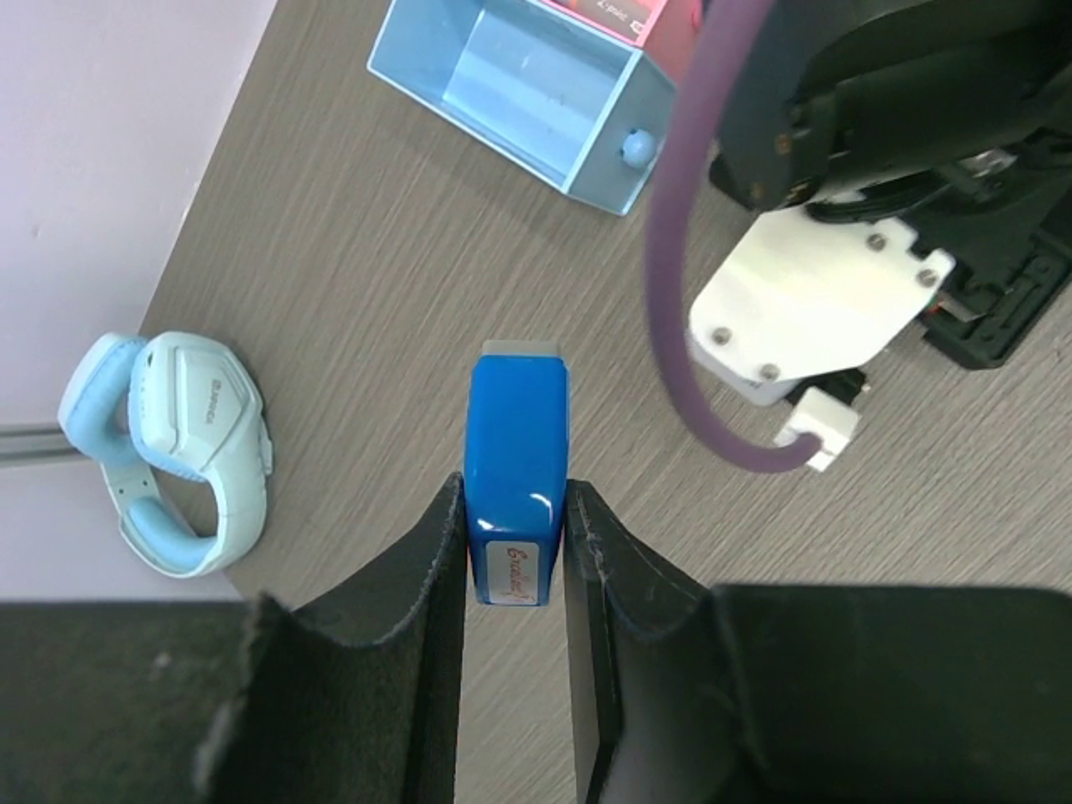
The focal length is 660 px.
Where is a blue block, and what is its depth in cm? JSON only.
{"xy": [520, 392], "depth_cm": 13.4}
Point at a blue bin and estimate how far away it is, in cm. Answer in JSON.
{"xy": [560, 96], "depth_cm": 40.6}
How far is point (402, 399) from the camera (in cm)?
47.9
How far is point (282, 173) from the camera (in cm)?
53.2
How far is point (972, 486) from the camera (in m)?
0.313
